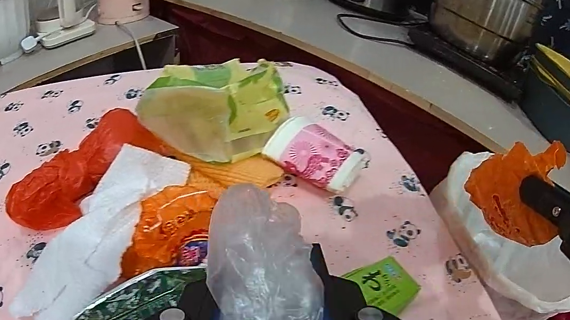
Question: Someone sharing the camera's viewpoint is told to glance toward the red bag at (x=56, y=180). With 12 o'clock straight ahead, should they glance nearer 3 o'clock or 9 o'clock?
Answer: 9 o'clock

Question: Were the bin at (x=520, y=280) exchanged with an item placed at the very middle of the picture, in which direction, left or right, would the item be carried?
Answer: right

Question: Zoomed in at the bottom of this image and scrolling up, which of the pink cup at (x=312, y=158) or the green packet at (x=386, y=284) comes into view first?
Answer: the green packet

